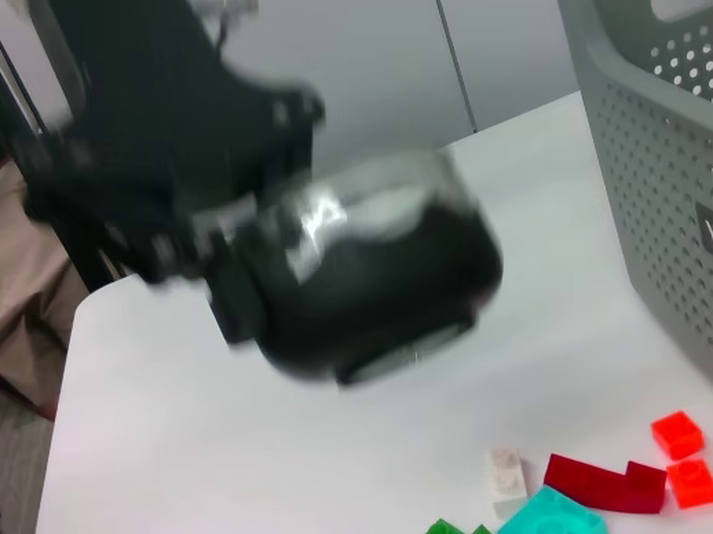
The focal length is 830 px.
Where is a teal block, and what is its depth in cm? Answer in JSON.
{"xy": [551, 514], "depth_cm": 34.2}
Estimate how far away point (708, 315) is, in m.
0.351
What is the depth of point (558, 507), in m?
0.344
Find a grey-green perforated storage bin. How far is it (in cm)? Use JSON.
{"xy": [697, 108], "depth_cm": 28.3}
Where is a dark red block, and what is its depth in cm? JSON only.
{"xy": [636, 493], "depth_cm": 34.3}
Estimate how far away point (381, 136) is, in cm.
81.1
